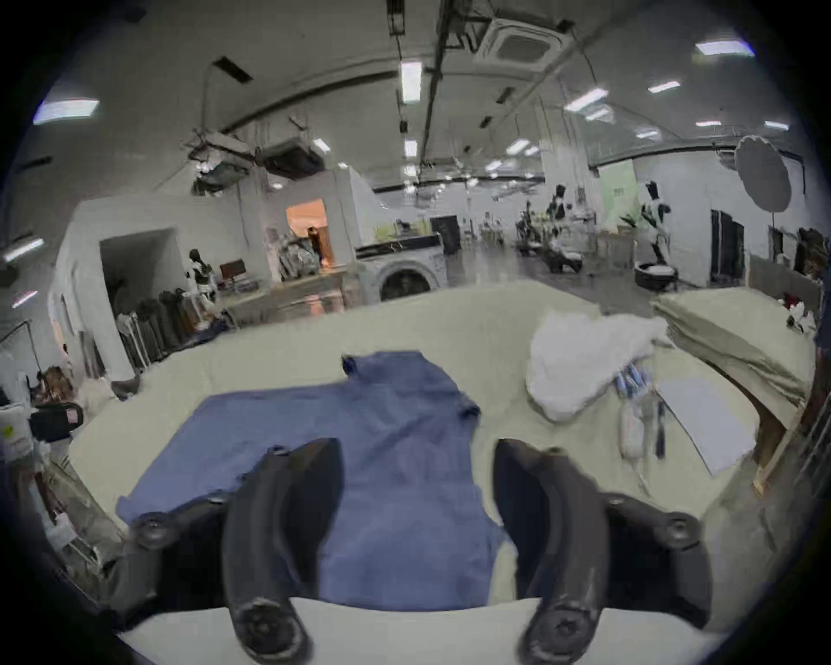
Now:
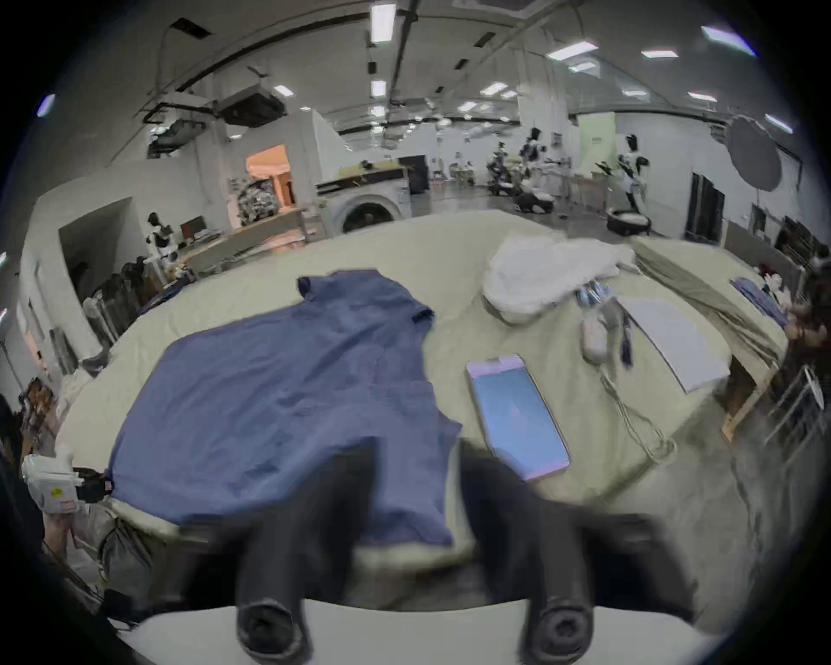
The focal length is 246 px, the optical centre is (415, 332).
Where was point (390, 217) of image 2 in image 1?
[427, 285]
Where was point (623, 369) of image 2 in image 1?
[657, 462]
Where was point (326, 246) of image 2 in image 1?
[367, 316]
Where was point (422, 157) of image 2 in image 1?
[454, 218]
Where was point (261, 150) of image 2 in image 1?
[300, 202]
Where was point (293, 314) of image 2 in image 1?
[338, 392]
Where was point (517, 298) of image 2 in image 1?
[559, 393]
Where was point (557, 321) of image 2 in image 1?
[597, 412]
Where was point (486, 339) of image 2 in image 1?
[530, 437]
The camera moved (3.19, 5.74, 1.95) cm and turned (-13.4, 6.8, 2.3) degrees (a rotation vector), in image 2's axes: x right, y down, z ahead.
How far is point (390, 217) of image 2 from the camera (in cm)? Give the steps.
Same point in image 1: (427, 285)
Lens distortion: too large to triangulate
Estimated depth ~ 151.8 cm
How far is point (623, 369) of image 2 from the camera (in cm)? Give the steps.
Same point in image 1: (657, 462)
Lens distortion: too large to triangulate
Estimated depth ~ 23.1 cm
